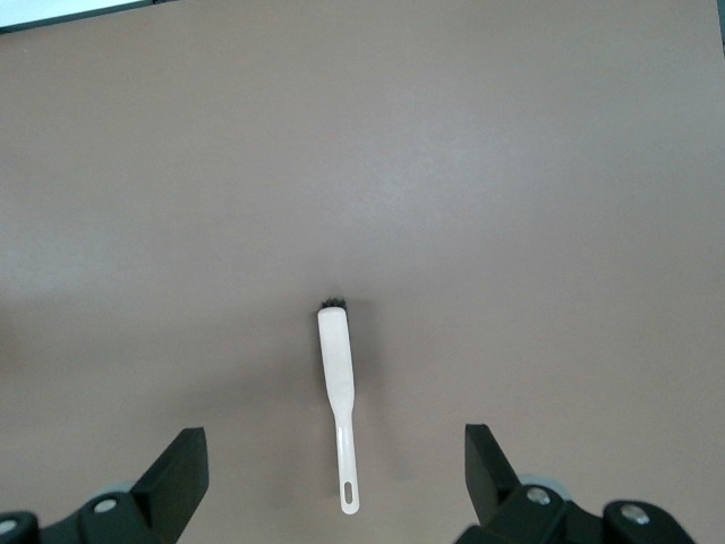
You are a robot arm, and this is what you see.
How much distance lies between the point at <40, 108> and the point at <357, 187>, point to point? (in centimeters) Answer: Best guess: 45.1 centimeters.
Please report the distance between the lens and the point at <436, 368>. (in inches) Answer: Roughly 25.5 inches.
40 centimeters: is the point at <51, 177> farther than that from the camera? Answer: yes
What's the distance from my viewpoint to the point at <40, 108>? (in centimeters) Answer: Roughly 60.0 centimeters.
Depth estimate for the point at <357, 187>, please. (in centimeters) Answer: Roughly 61.7 centimeters.
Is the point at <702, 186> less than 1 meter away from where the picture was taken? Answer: yes
